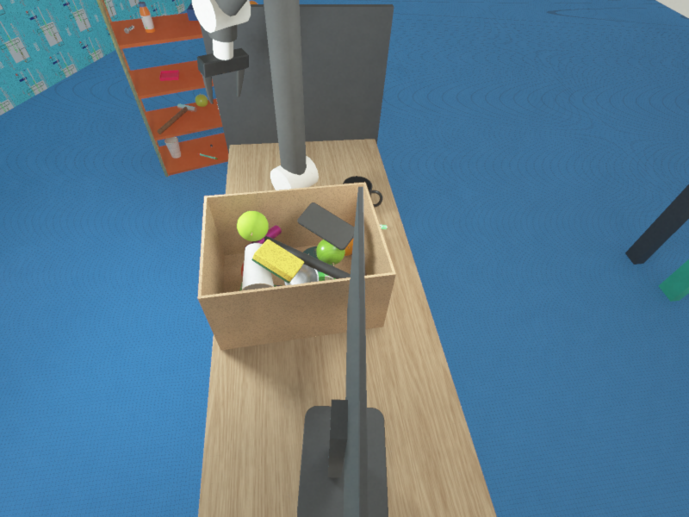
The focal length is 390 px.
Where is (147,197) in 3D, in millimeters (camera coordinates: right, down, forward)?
(-1099, -339, 2169)

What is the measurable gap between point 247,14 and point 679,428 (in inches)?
80.07

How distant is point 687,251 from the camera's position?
2.084 metres

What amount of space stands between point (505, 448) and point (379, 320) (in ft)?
2.840

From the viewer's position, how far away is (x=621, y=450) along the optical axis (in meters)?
1.424

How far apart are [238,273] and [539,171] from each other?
2164 millimetres

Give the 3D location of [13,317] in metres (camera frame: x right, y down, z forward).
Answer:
(-1.417, 0.252, 1.662)

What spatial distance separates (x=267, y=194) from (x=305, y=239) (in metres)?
0.199

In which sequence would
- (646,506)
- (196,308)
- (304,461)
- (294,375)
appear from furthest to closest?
(196,308) → (646,506) → (294,375) → (304,461)

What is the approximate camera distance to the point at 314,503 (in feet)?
2.380

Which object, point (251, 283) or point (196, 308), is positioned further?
point (196, 308)

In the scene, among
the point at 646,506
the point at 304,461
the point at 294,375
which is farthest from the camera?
the point at 646,506

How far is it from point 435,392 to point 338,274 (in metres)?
0.345

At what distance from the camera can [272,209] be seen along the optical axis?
1.006 metres

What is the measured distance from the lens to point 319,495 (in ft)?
2.407

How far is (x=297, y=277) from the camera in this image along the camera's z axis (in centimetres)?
96.1

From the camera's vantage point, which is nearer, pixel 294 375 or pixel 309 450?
pixel 309 450

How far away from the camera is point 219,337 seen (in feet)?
2.879

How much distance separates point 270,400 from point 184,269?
120.6cm

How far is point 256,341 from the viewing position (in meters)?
0.923

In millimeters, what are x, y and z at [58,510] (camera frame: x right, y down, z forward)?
(-911, 801, 1236)

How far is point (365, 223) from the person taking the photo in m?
1.026
